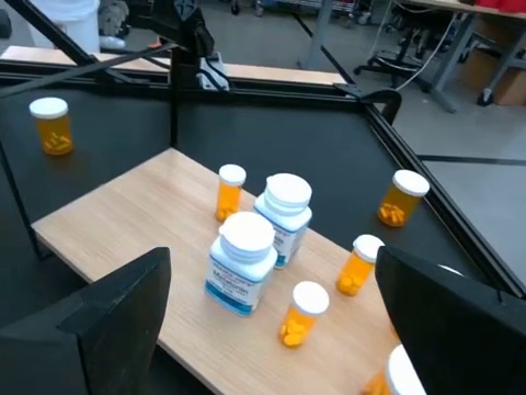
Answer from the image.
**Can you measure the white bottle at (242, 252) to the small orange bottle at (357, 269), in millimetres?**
I get 120 millimetres.

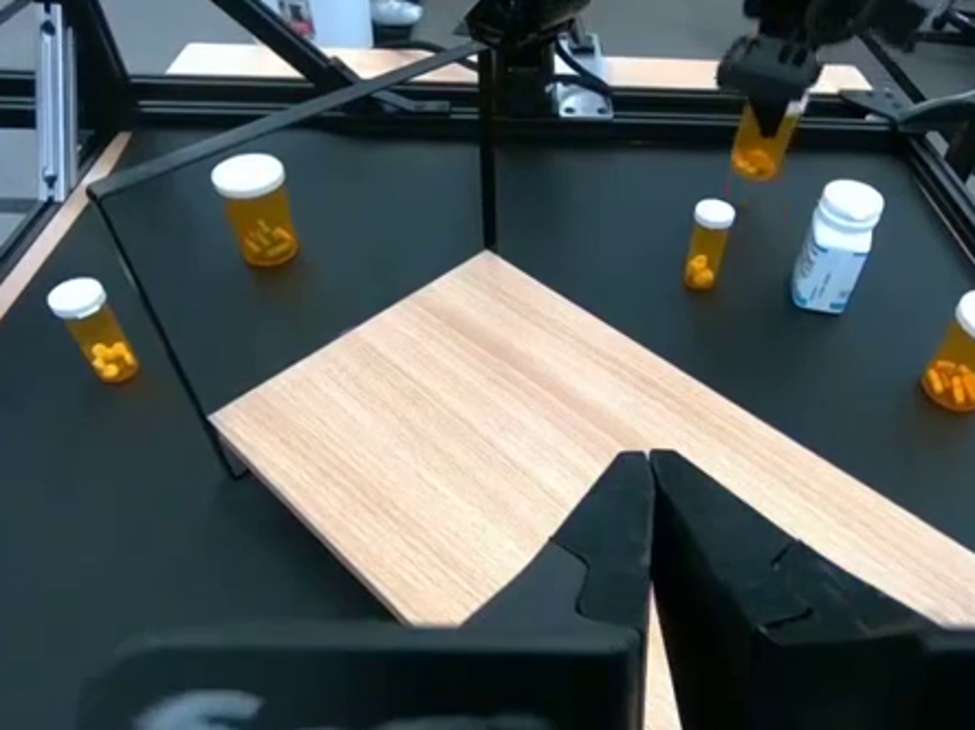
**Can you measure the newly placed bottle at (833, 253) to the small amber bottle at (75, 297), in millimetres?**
I get 458 millimetres.

